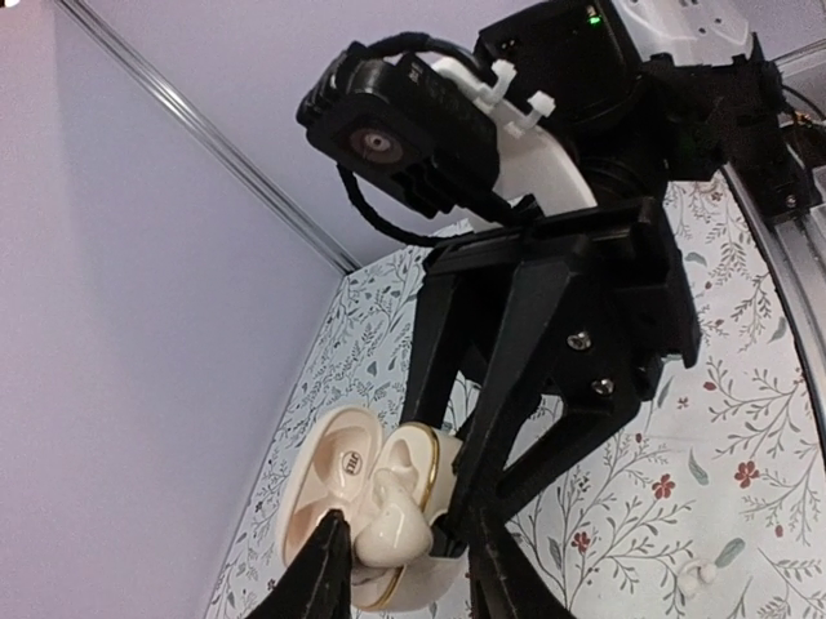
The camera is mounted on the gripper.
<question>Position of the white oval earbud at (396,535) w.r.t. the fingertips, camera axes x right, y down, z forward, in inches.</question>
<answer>(-0.1, 0.0, -0.2)</answer>
